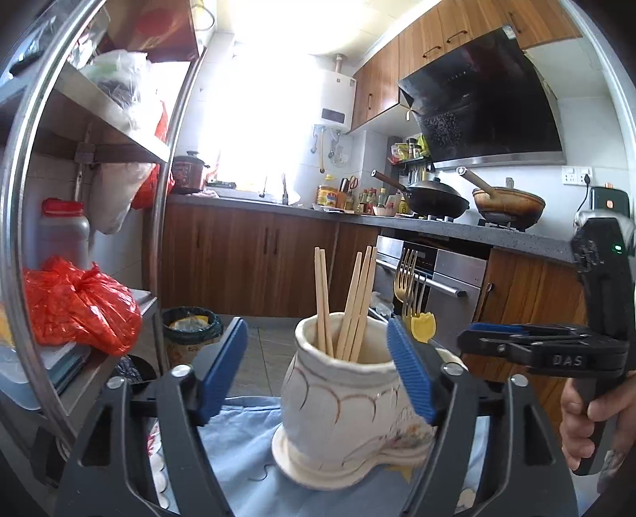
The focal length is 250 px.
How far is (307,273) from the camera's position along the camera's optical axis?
1.53m

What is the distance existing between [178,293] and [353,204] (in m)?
1.43

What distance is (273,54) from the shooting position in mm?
1608

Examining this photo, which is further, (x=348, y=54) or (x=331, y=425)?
(x=348, y=54)

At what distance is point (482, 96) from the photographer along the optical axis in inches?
29.72

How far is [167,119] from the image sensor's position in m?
0.92

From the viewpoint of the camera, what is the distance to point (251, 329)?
1500 mm

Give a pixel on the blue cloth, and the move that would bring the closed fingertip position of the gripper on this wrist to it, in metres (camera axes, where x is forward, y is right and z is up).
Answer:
(238, 445), offset (0.052, -0.075, -0.147)

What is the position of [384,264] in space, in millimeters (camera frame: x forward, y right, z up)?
(934, 275, -15)

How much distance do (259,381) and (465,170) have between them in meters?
1.15

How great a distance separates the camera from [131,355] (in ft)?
2.12

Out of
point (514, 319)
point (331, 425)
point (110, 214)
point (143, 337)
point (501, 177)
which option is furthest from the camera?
point (143, 337)

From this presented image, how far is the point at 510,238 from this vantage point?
43.7cm

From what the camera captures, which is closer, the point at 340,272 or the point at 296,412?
the point at 296,412

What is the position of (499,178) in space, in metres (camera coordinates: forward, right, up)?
(0.959, 0.966, 0.429)

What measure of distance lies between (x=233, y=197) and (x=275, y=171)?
384 millimetres

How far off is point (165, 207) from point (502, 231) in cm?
153.1

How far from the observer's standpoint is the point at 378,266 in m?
1.05
